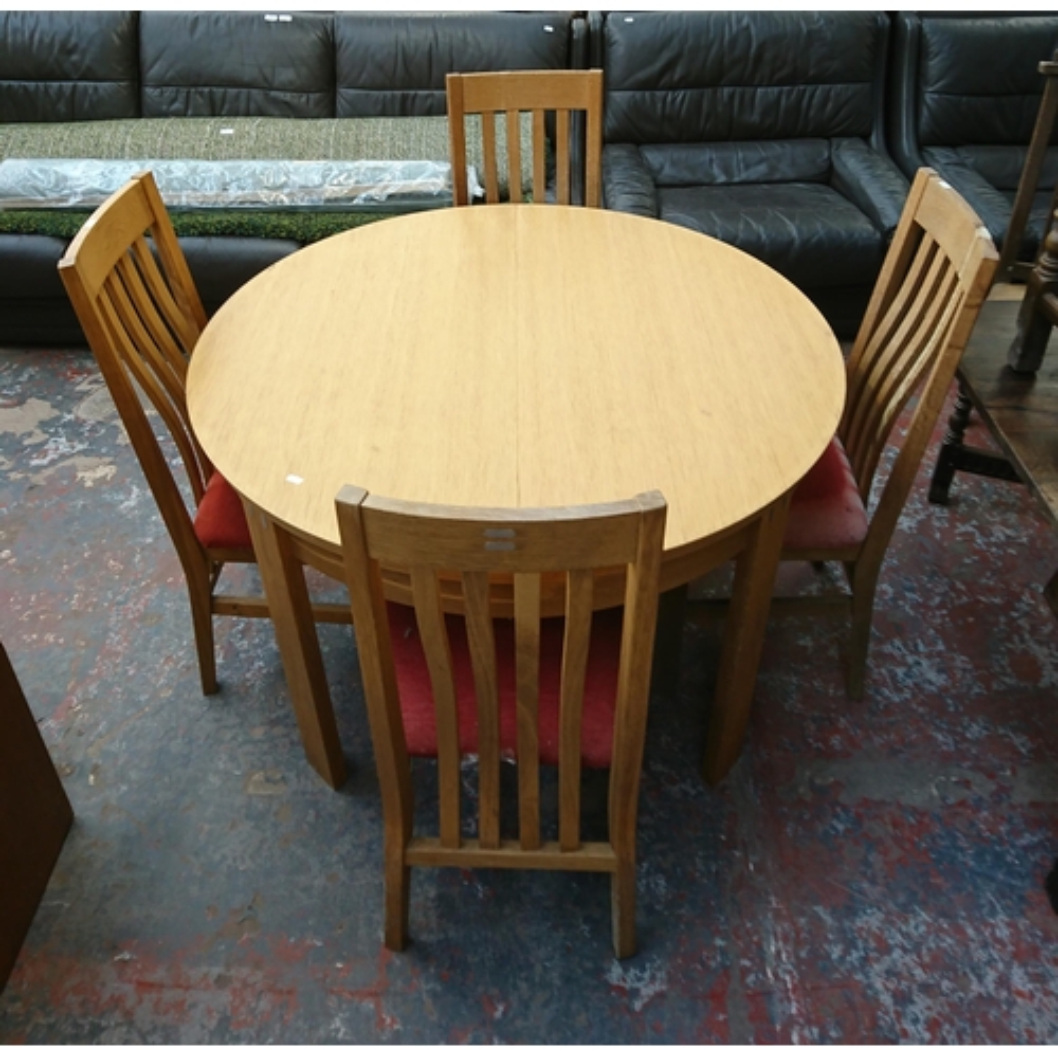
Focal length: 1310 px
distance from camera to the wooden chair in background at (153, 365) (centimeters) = 215.0
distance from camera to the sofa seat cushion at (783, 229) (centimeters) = 328.1
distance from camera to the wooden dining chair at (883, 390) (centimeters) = 217.2
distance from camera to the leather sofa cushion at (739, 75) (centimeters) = 366.9
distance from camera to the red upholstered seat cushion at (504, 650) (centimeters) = 194.8
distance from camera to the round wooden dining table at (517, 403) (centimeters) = 197.1
